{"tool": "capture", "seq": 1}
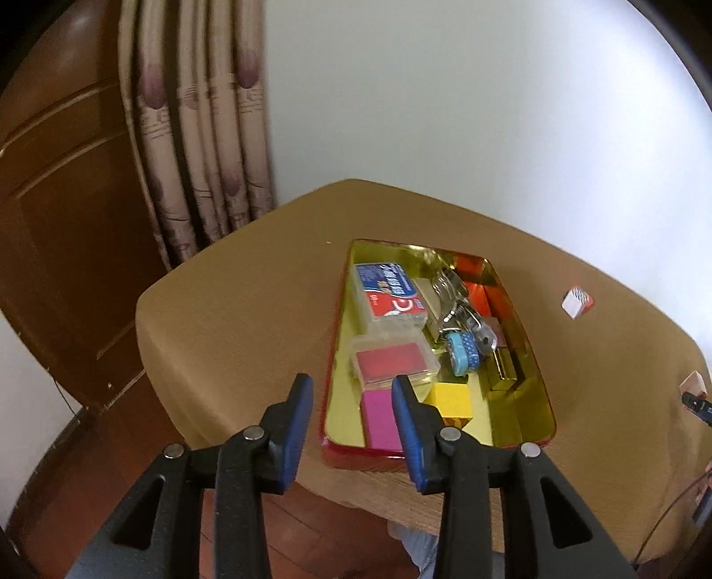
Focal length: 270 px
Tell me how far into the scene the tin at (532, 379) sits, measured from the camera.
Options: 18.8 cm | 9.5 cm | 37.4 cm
18.8 cm

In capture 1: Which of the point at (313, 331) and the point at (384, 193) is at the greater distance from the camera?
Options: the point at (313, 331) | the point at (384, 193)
the point at (384, 193)

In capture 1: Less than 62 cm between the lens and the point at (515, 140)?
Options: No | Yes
Yes

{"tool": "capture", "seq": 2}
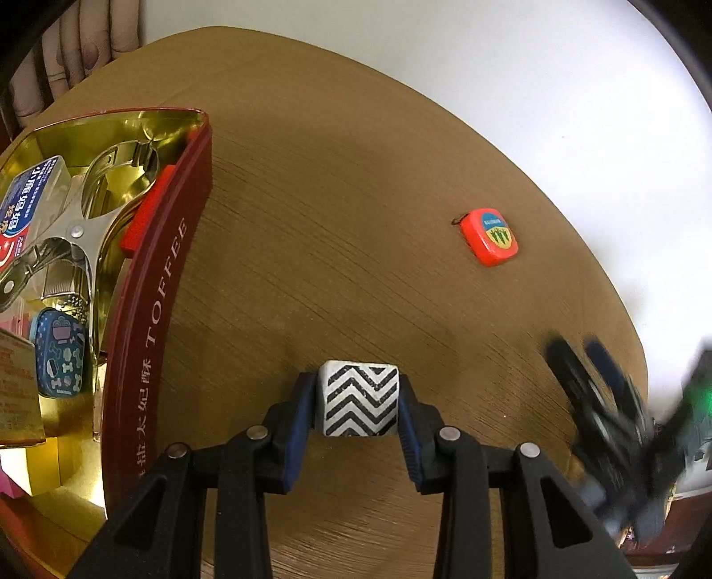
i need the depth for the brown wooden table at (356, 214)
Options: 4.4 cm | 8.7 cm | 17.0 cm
17.0 cm

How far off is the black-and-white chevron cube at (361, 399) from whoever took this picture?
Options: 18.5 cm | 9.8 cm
9.8 cm

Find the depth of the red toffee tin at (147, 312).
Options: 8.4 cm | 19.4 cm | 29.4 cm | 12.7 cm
8.4 cm

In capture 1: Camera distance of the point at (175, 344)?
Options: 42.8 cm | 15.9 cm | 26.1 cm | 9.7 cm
26.1 cm

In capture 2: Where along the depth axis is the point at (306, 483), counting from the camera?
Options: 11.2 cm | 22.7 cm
11.2 cm

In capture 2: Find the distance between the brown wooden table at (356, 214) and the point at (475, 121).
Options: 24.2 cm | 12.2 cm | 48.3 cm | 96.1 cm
24.2 cm

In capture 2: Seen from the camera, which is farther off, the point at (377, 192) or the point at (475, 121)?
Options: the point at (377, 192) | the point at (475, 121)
the point at (475, 121)

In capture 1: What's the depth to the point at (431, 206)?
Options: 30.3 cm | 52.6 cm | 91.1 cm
52.6 cm

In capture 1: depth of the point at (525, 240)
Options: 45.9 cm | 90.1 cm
45.9 cm

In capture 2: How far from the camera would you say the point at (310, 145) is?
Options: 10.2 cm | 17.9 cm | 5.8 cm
17.9 cm

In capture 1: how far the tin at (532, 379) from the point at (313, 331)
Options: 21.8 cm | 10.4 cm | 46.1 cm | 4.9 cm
21.8 cm

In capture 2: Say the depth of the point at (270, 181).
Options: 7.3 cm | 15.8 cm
15.8 cm

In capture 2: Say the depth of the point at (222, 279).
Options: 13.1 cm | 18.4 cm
13.1 cm

